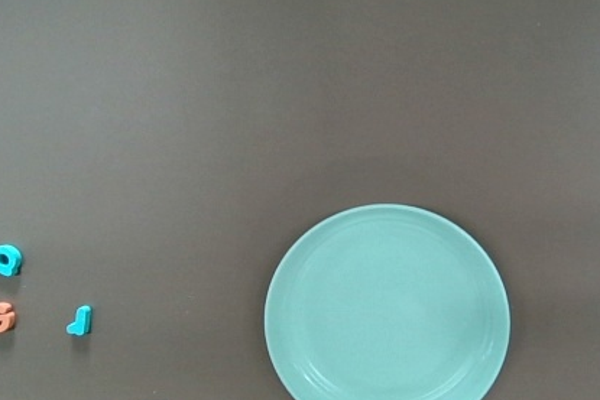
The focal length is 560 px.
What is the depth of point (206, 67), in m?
0.463
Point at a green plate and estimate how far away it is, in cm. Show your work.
Location: (388, 324)
Edges: (265, 322), (509, 322)
Size in the image = 509 - 265 = 244 px
Actual size ≈ 20.0 cm
Distance from the camera = focal length × actual size / size in the image = 560 × 20.0 / 244 = 45.9 cm
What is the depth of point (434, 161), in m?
0.459
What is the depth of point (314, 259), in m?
0.466
